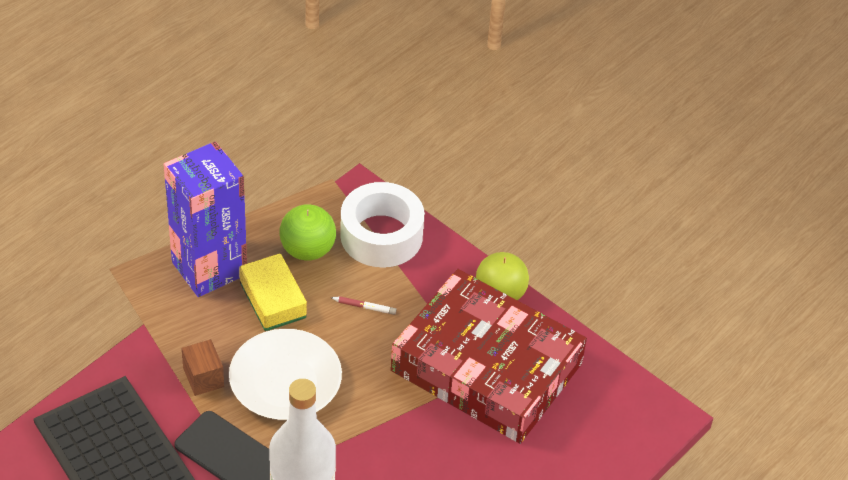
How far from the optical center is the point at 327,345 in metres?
2.42

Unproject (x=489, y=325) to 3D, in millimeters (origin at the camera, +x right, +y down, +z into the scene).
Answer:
(86, 112, 2409)

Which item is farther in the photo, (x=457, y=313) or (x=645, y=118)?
(x=645, y=118)

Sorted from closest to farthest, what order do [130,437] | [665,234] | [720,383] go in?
[130,437], [720,383], [665,234]

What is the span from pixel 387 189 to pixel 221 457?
0.47m

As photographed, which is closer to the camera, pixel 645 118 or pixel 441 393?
pixel 441 393

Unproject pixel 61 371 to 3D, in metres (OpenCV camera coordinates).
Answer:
(-0.634, 0.230, 3.229)

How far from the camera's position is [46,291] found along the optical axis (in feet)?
10.97

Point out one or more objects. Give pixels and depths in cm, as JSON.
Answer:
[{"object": "bottle", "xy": [302, 440], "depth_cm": 207.3}, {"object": "sponge", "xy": [272, 292], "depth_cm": 245.6}]

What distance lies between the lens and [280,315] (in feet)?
8.02

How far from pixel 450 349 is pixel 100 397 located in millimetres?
452

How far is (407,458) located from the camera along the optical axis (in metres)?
2.34

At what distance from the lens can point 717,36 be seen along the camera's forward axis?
3873mm

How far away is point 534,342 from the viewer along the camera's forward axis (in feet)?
7.86

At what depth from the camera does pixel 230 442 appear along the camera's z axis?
7.646ft

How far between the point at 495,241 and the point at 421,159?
24.8cm

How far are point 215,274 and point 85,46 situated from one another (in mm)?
1418

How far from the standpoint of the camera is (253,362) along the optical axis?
7.915 ft
